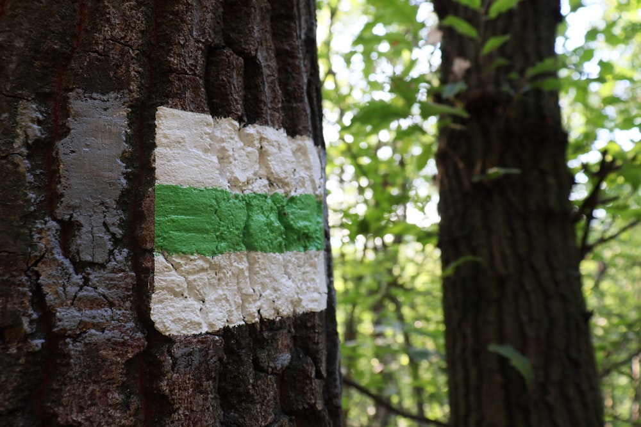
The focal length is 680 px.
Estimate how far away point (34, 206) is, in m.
0.317
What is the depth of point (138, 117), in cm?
34.0
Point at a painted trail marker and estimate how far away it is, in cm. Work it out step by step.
Position in the image: (234, 224)
Endpoints: (228, 118), (240, 322)
Apparent size = sqrt((240 - 228)^2 + (322 - 118)^2) = 204 px
True size ≈ 10.7 cm
Distance = focal length * true size / apparent size = 680 * 10.7 / 204 = 35.7 cm
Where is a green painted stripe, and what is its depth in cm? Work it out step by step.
Position in the image: (236, 221)
Endpoints: (156, 217), (322, 225)
Apparent size = sqrt((322 - 156)^2 + (225 - 217)^2) = 166 px
True size ≈ 8.7 cm
Distance = focal length * true size / apparent size = 680 * 8.7 / 166 = 35.6 cm
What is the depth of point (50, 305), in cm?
31.3
